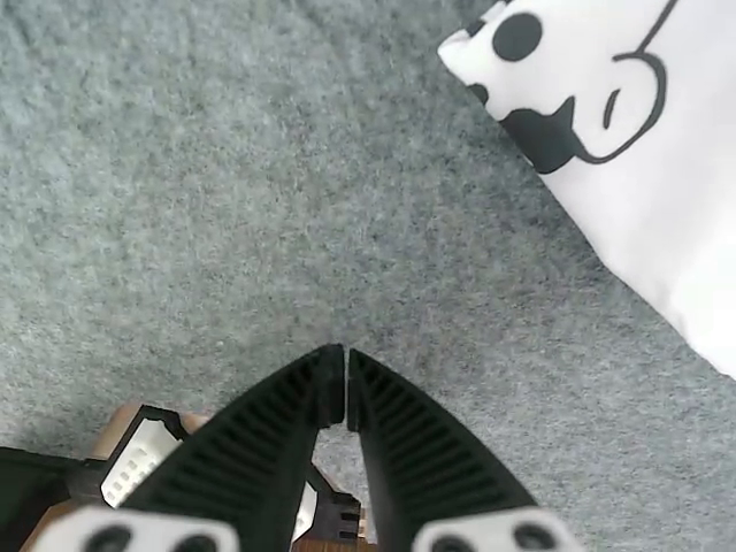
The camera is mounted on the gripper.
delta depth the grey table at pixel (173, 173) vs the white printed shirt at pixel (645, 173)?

4.8 centimetres

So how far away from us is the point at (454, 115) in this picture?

16.8 centimetres

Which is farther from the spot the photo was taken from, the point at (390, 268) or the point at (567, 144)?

the point at (390, 268)

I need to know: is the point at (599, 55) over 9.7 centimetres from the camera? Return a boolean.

true

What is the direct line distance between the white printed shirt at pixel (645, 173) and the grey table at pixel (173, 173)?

15.4 centimetres

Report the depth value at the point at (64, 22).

16.4 centimetres

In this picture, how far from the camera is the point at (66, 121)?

18.2 centimetres

